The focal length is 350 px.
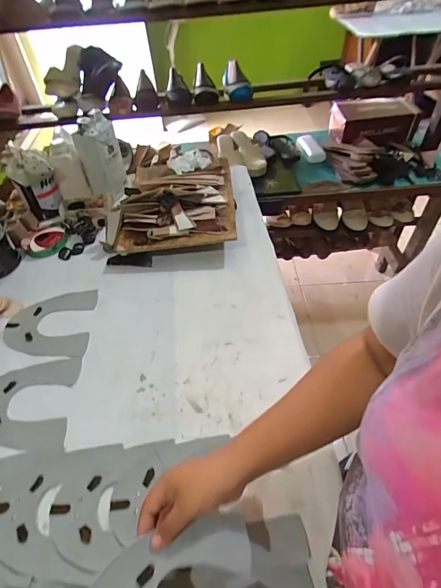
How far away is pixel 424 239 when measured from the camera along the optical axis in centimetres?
140.6

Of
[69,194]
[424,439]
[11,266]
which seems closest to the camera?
[424,439]

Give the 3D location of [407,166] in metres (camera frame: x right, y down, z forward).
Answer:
(0.637, -0.437, 1.206)

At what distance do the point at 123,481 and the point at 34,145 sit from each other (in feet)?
6.205

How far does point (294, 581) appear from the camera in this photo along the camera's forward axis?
0.380 meters

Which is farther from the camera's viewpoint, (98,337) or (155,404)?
(98,337)

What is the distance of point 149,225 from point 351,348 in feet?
1.662

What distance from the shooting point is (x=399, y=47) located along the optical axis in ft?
7.294

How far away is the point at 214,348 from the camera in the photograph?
59.8cm

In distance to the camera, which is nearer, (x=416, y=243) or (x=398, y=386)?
(x=398, y=386)

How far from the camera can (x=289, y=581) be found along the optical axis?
380 millimetres

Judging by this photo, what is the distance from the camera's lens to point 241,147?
1.200m

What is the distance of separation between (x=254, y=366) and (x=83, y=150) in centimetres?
65.3

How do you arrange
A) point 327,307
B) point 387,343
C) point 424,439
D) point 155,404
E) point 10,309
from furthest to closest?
point 327,307
point 10,309
point 155,404
point 387,343
point 424,439

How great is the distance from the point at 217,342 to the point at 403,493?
425 mm

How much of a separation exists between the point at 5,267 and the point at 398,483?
79.6 cm

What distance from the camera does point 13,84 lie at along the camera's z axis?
2.184 m

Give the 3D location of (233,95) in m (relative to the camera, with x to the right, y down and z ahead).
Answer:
(0.039, -0.617, 1.073)

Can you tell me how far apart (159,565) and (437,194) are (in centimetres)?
131.6

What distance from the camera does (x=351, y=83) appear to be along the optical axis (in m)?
1.018

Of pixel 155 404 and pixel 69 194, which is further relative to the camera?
pixel 69 194

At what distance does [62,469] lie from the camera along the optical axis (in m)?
0.470

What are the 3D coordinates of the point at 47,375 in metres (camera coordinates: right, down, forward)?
(-0.291, 0.137, 0.567)
